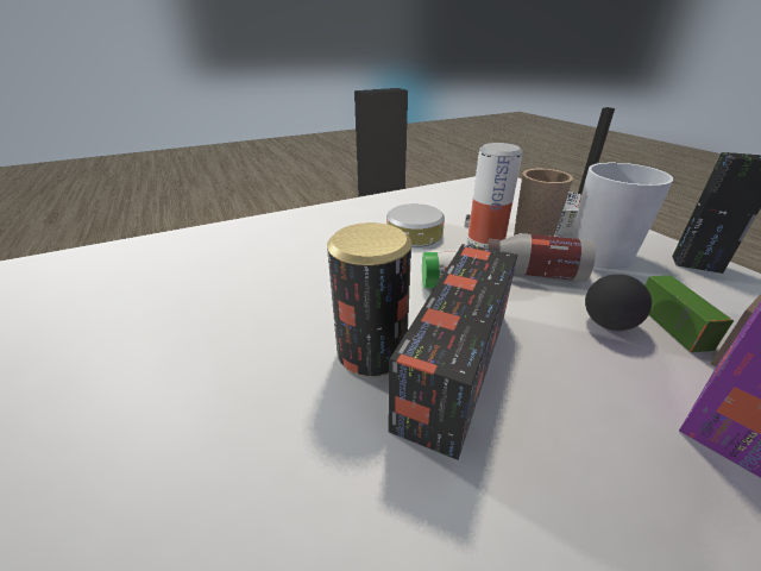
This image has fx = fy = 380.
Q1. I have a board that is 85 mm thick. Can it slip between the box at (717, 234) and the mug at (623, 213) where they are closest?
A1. no

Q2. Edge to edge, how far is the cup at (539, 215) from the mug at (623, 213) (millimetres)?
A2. 15 mm

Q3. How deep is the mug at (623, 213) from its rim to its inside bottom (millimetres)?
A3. 106 mm

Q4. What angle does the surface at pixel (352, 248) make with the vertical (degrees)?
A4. 89°

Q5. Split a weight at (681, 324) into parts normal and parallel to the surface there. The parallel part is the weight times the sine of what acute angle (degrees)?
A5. 90°

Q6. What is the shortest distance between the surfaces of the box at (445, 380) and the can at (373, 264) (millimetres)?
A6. 16 mm

